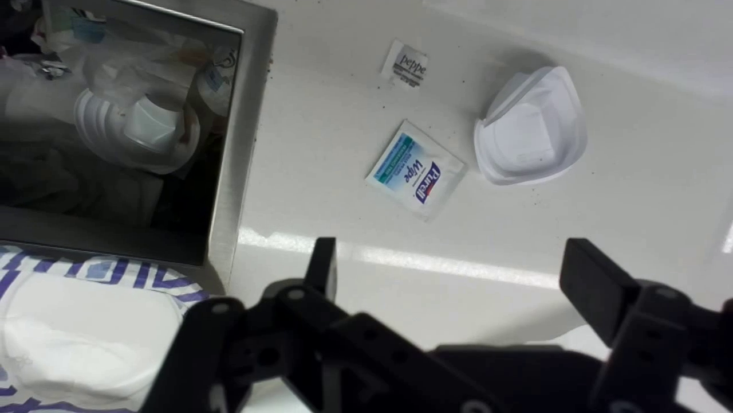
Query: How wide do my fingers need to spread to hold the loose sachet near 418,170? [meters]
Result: 0.061 meters
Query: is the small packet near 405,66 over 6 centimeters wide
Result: No
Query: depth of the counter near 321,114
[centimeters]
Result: 27.9 centimeters
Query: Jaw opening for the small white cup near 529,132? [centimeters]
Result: 8.6 centimeters
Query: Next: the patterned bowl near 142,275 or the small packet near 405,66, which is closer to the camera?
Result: The patterned bowl
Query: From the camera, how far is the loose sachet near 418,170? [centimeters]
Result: 30.2 centimeters
